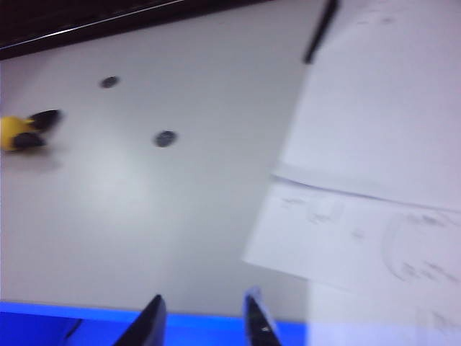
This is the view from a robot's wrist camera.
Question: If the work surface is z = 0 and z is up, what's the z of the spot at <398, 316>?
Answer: ~0.0 centimetres

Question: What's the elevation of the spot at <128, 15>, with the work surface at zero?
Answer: ~1.8 centimetres

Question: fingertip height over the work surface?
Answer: ~8.7 centimetres

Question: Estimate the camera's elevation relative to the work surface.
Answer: ~18.2 centimetres

